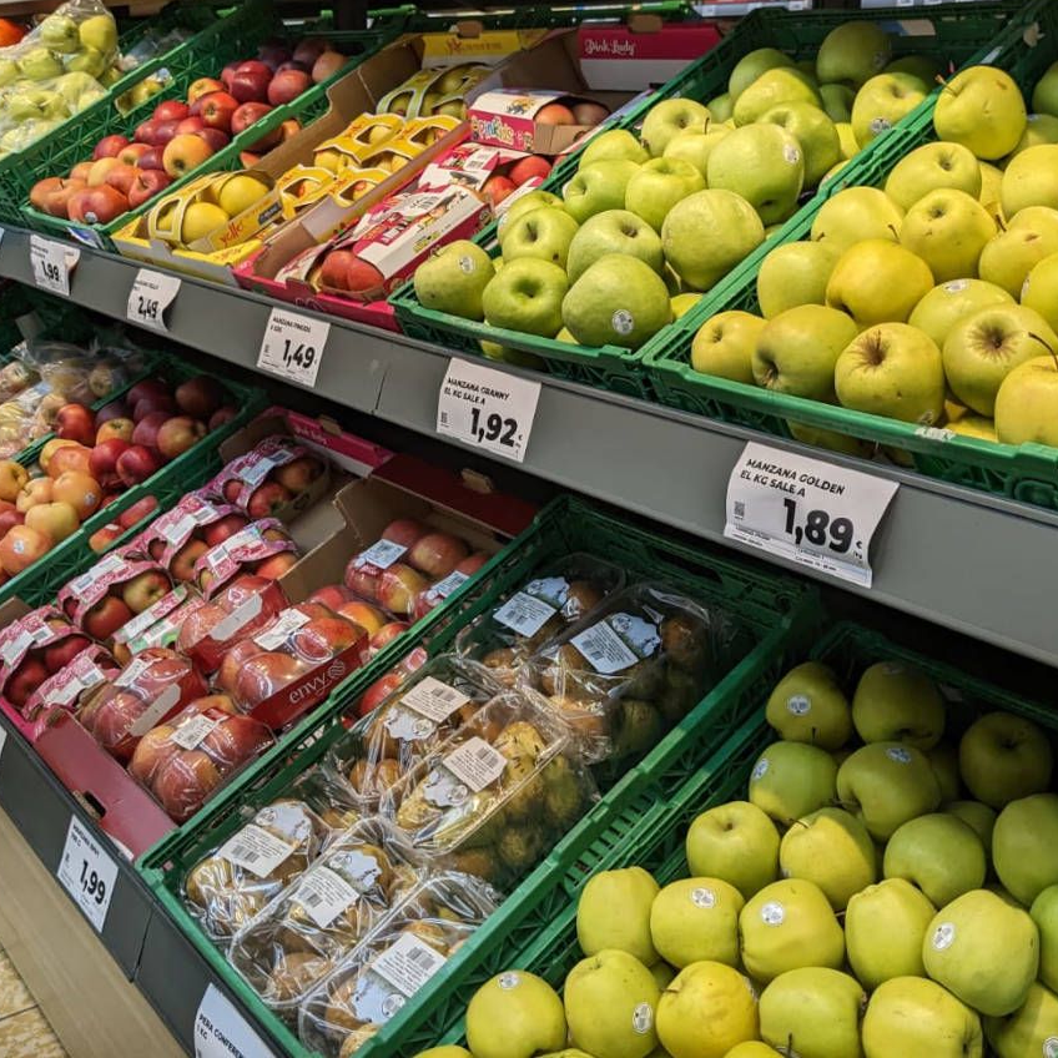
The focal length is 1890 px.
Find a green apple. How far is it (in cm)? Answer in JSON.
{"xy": [982, 951], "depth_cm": 112.5}
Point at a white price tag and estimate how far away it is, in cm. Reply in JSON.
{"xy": [807, 510], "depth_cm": 112.6}
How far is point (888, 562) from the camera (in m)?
1.09
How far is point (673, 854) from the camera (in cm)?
135.8
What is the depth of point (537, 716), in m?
1.49
